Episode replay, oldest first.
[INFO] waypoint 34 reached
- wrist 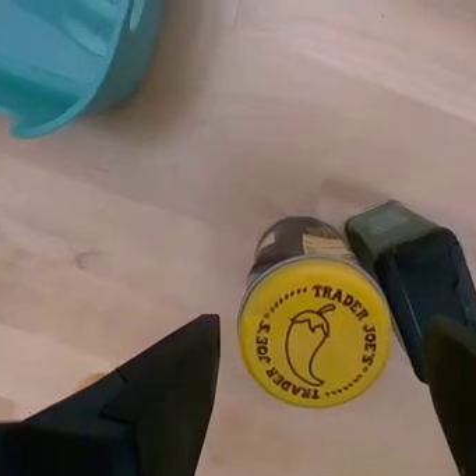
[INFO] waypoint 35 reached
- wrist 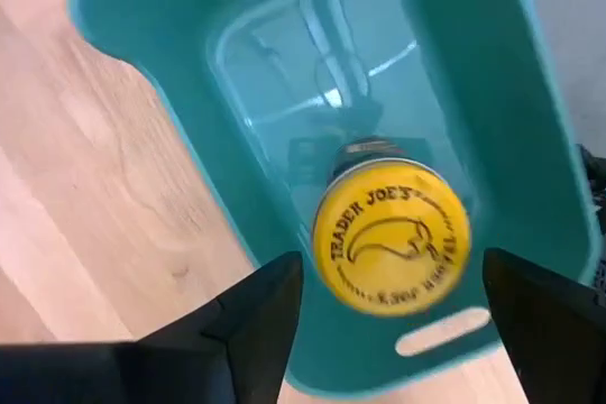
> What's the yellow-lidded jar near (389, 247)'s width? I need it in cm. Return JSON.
{"estimate_cm": 4.7}
